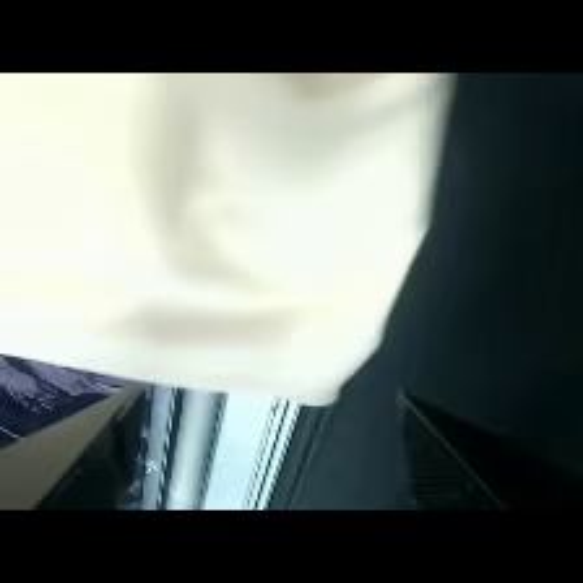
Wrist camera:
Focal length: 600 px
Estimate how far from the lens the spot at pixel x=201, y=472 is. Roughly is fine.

It's about 15 inches away.

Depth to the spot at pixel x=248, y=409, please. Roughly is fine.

Depth: 13 inches.

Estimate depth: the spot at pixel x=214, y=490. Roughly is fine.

Looks like 15 inches.

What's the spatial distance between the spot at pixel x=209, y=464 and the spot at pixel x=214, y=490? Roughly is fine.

I get 1 inch.

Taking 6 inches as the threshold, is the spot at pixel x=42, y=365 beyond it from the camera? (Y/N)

Y

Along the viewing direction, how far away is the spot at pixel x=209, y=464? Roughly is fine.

14 inches from the camera.

